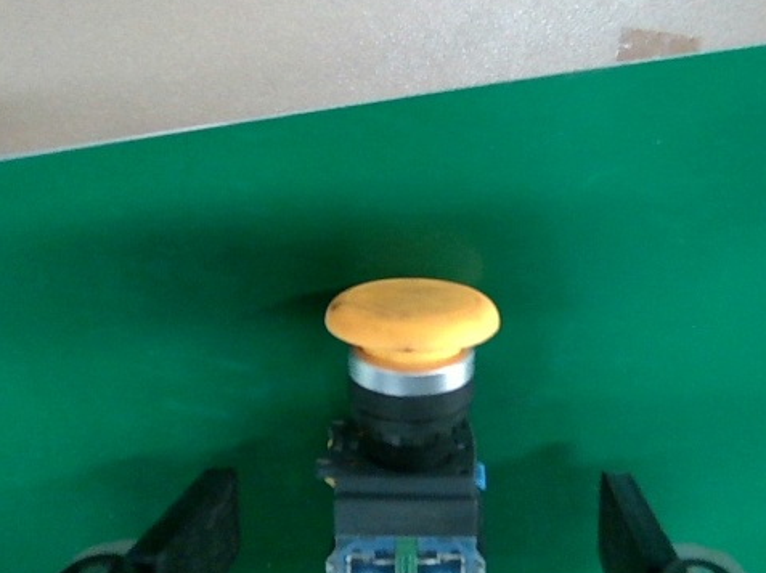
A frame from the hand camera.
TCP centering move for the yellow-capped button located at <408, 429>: left: 0 cm; up: 3 cm
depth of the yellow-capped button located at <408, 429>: 13 cm
